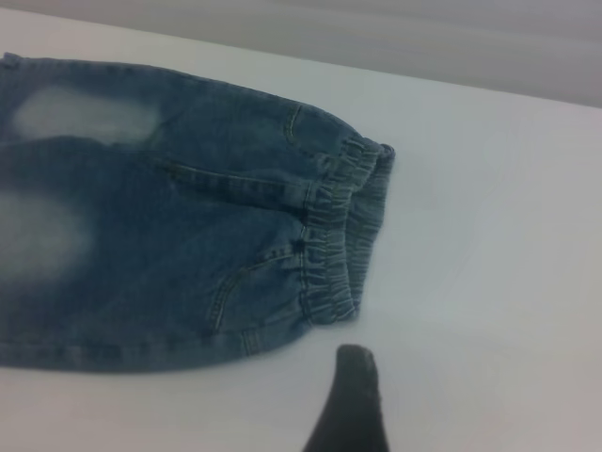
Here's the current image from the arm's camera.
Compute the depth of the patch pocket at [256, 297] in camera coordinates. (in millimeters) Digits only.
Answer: 498
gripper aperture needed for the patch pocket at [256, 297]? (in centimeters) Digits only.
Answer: 8.0
